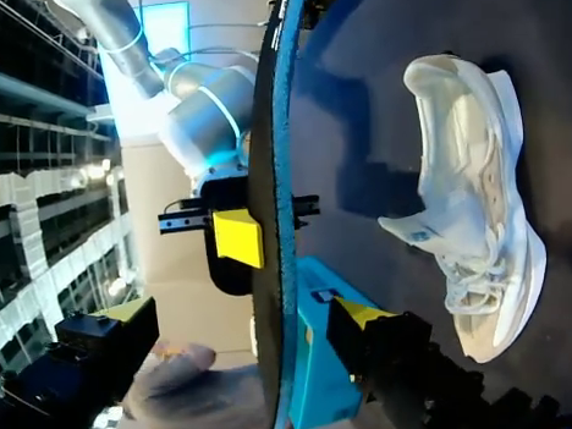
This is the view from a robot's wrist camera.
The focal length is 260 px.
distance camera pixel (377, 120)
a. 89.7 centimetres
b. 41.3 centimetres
b
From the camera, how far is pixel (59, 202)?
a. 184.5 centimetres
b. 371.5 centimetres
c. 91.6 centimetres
b
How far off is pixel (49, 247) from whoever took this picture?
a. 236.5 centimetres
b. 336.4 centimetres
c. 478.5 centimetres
b
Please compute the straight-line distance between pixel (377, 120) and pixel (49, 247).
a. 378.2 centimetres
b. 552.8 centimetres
b
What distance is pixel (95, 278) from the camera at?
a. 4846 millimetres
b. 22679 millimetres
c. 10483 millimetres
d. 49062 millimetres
a
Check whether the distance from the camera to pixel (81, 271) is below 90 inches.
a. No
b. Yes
a
